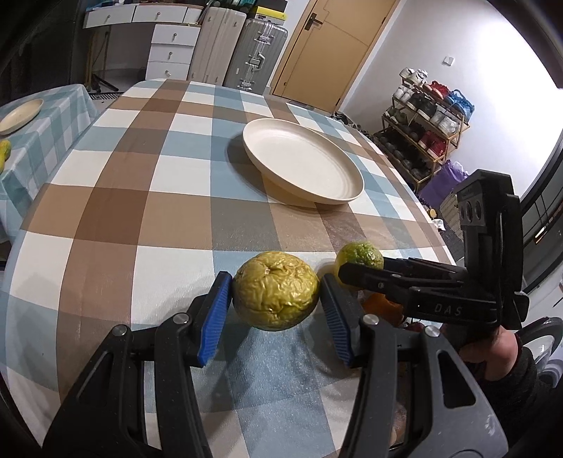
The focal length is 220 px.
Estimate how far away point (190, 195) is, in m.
0.21
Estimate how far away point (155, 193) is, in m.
0.19
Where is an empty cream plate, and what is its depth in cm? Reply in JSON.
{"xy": [303, 162], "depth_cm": 32.8}
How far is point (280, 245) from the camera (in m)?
0.21
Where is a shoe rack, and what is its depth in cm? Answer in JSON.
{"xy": [422, 127], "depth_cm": 136.0}
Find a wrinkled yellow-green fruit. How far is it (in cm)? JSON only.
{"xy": [276, 294], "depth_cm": 10.2}
